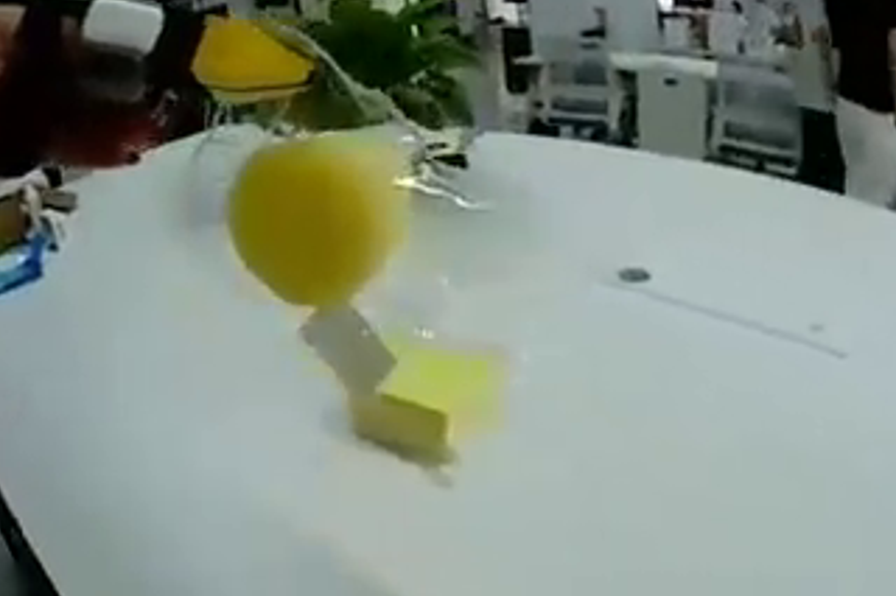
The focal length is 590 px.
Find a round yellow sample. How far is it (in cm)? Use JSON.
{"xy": [315, 214], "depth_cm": 23.8}
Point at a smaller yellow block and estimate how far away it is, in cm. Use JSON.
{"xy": [441, 390], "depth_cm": 41.2}
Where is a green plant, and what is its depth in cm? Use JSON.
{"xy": [410, 54], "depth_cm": 75.9}
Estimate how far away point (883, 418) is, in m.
0.37
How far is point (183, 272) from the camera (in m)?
0.78
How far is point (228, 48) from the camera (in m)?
0.21
